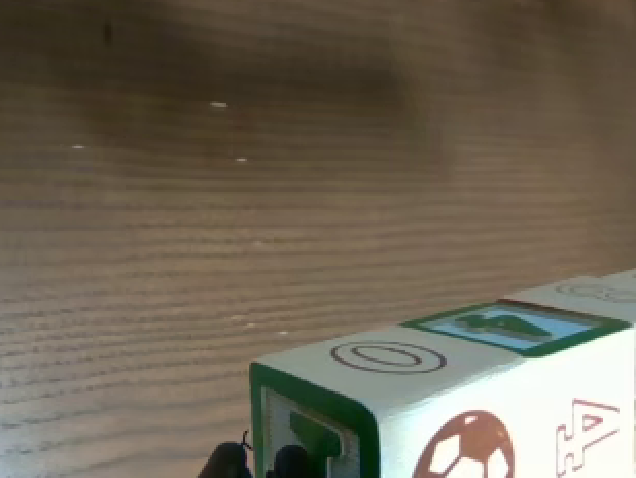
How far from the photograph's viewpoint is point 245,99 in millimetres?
201

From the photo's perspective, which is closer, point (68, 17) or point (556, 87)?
point (68, 17)

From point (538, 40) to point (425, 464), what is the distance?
0.24 m

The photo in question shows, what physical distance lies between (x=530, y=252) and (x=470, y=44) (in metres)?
0.10

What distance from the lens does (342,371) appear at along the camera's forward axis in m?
0.09

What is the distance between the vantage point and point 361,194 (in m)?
0.23

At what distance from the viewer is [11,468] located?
6.59 inches

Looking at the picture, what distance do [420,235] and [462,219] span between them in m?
0.02

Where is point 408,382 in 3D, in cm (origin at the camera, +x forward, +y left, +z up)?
(9.1, -1.2, -1.9)

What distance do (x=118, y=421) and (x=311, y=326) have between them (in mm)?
72

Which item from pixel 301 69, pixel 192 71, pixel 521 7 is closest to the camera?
pixel 192 71

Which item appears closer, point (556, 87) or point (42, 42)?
point (42, 42)

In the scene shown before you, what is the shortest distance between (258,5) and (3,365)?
12.5 centimetres

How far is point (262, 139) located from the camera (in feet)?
0.68

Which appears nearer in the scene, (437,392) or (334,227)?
(437,392)

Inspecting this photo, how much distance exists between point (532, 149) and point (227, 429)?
17.7cm

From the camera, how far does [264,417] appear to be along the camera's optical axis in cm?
10.0

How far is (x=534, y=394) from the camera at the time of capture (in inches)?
3.91

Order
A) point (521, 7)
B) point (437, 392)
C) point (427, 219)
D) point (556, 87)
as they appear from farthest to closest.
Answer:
point (556, 87)
point (521, 7)
point (427, 219)
point (437, 392)

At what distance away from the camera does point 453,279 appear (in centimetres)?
27.2

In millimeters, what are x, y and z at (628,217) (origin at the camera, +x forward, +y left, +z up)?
(353, -157, 11)

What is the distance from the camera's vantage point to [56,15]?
16.3 centimetres

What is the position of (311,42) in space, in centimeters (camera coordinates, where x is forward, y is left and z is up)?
(21.4, 0.2, 6.3)
